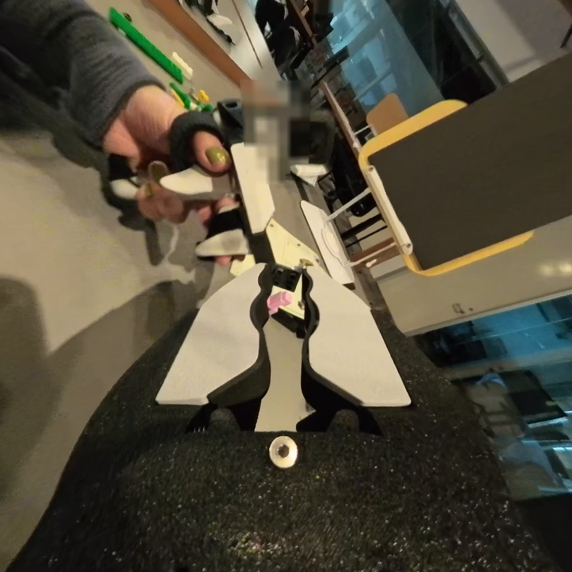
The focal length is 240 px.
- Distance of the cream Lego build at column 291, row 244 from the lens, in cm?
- Roughly 43.9 centimeters from the viewpoint.
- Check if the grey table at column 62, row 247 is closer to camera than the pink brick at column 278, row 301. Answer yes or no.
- Yes
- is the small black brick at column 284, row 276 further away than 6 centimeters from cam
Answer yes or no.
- Yes
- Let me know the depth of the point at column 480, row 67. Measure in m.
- Around 3.330 meters.
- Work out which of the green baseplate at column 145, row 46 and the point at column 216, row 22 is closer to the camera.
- The green baseplate at column 145, row 46 sits closer.
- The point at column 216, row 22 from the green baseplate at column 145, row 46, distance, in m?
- They're about 0.274 meters apart.
